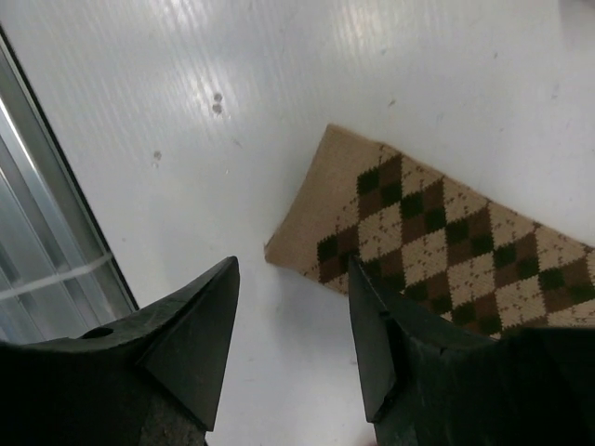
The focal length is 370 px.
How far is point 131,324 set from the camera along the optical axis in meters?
0.082

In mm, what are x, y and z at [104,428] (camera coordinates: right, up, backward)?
(-32, -34, -58)

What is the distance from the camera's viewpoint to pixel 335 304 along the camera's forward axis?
20.5cm

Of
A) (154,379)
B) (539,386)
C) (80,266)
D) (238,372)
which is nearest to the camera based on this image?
(539,386)

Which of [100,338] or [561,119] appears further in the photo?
[561,119]

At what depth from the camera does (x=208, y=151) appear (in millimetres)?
181

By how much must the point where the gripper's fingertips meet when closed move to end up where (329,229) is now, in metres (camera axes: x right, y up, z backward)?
(0.017, 0.014, -0.032)

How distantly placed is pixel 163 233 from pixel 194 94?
0.074m

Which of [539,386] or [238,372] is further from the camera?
[238,372]

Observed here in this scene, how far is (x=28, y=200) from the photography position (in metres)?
0.187

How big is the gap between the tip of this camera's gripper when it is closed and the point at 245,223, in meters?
0.053

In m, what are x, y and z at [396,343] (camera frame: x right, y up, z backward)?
(0.017, -0.022, -0.066)

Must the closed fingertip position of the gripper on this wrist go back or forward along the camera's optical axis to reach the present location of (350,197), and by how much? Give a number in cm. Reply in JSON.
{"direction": "forward", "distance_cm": 2.6}

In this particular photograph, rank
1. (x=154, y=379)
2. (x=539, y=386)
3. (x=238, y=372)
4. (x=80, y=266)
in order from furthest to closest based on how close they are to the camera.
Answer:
(x=238, y=372), (x=80, y=266), (x=154, y=379), (x=539, y=386)

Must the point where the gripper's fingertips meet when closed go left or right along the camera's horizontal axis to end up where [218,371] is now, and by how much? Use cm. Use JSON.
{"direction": "left", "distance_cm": 2.3}

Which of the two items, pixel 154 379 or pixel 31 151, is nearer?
pixel 154 379

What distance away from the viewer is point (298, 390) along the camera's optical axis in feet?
0.735

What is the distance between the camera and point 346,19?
162mm

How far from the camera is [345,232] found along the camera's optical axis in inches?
7.20

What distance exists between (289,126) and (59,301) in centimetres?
16.3

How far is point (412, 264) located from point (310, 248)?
0.176ft

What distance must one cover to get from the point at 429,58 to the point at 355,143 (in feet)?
0.178

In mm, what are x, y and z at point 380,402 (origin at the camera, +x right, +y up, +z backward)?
(17, -42, -83)

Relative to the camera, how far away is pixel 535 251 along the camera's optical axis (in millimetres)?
184

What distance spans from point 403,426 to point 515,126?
15.7cm

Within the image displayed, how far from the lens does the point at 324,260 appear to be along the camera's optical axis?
0.188m

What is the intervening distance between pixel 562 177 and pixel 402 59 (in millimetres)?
100
